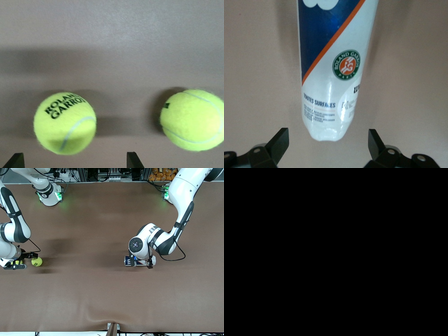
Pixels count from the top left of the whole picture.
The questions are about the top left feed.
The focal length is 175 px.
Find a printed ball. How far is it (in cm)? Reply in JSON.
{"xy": [64, 123], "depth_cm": 16.6}
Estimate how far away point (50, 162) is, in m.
0.244
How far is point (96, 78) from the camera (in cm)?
21.3
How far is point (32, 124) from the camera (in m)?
0.228
